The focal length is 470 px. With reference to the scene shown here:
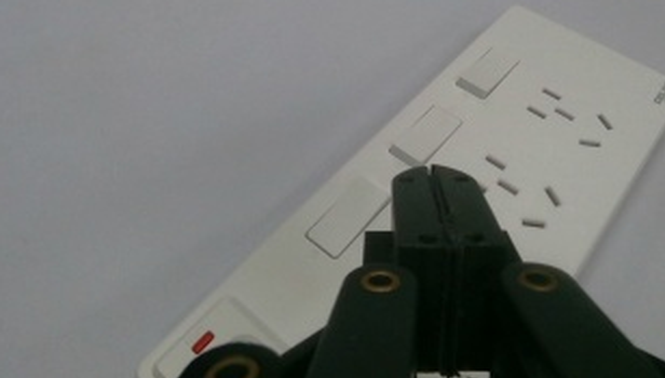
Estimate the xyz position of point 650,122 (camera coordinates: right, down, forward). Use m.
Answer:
(0.126, -0.026, 0.172)

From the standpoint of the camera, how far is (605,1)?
9.72 inches

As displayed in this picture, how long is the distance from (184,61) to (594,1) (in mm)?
224

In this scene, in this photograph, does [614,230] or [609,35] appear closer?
[614,230]

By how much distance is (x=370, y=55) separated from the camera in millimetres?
234

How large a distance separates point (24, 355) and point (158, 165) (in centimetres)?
8.1

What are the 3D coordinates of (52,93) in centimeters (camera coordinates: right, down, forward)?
(-13.0, -4.5, 23.2)

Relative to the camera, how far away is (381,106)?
0.708 ft

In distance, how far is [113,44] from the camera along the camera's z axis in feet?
0.814

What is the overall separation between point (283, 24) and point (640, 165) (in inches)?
7.14

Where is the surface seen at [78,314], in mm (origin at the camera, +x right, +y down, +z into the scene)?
(-89, 44, 175)

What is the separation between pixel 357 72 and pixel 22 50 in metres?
0.168

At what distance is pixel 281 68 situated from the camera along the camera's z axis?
23.2 centimetres

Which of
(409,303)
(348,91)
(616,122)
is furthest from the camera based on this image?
(348,91)

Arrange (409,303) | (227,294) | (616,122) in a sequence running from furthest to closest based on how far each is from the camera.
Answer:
(616,122)
(227,294)
(409,303)

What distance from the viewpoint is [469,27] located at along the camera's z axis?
0.241 meters

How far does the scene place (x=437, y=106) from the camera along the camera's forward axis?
0.181 metres

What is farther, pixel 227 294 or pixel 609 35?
pixel 609 35

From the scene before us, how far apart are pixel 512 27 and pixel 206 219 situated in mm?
157

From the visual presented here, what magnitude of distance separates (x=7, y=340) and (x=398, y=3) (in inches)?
8.96

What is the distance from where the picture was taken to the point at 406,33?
24.1cm

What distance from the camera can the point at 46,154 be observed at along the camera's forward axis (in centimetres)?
21.3
